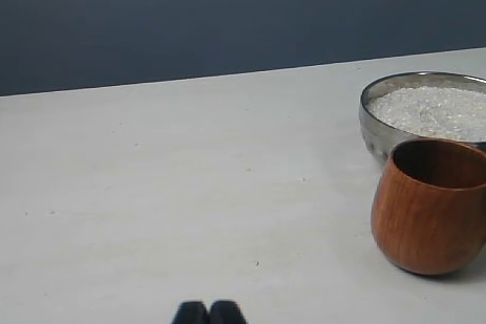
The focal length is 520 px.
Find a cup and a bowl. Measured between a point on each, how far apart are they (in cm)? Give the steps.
Cup: at (436, 197), depth ≈ 31.5 cm
Bowl: at (382, 137), depth ≈ 41.6 cm
Difference across the image ≈ 4.9 cm
Depth difference = 41.6 − 31.5 = 10.1 cm
Straight-line distance = √(difference across the image² + depth difference²) = √(4.9² + 10.1²) = 11.2 cm
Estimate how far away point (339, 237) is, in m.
0.40
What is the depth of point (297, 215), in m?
0.42
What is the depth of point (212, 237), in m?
0.40
